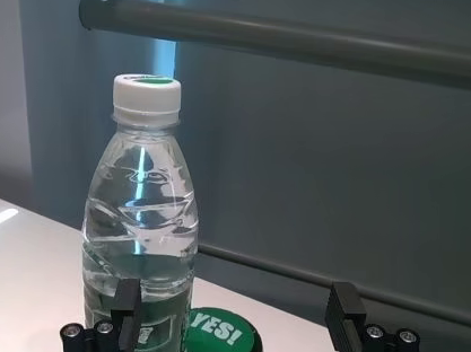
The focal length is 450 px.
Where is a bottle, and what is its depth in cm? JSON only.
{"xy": [141, 213], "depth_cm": 21.5}
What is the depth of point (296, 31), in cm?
57.4
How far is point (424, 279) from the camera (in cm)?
87.0
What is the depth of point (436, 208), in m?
0.81
